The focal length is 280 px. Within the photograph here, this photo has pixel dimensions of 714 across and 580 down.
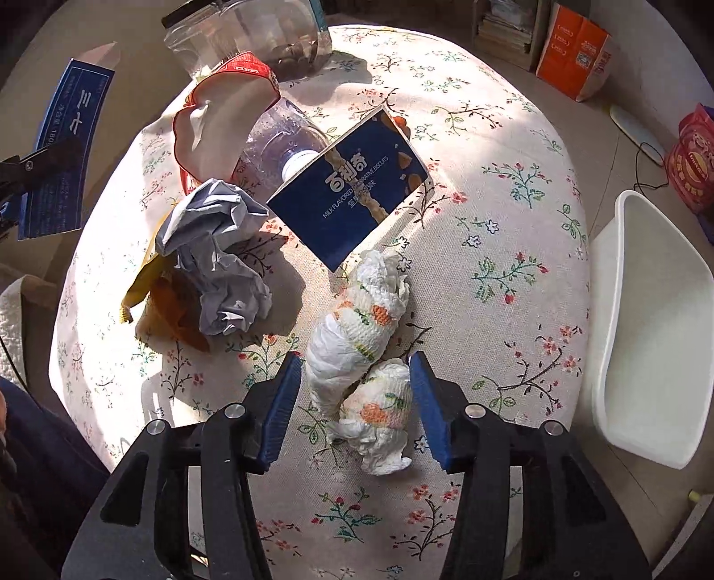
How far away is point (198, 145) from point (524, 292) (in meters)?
0.236

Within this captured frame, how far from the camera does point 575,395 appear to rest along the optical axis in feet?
0.393

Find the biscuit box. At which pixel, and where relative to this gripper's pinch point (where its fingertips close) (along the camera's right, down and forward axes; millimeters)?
(353, 192), offset (-3, -91, 16)

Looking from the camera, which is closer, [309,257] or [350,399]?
[350,399]

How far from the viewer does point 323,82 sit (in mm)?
222

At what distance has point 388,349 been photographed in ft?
0.493

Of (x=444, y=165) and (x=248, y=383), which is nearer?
(x=248, y=383)

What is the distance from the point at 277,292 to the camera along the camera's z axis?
172 millimetres

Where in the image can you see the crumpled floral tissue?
[362, 357]

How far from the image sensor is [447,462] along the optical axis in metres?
0.064

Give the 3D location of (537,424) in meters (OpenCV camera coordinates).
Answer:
(0.104, 0.077, 0.120)

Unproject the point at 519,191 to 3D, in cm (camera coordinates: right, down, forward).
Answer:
(11.7, -7.2, 16.3)

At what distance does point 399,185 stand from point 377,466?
15.7cm

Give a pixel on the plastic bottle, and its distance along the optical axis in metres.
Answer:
(277, 143), 0.155 metres

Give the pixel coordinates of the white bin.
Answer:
(643,321)

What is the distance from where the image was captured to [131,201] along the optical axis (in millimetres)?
244

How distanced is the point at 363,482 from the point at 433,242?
14.9 cm

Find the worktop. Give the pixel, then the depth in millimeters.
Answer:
(513, 223), 158 millimeters

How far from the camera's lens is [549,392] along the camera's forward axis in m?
0.124

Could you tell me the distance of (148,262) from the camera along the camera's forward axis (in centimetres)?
14.4

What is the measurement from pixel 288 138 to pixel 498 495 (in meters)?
0.198

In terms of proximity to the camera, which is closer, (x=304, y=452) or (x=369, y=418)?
(x=369, y=418)
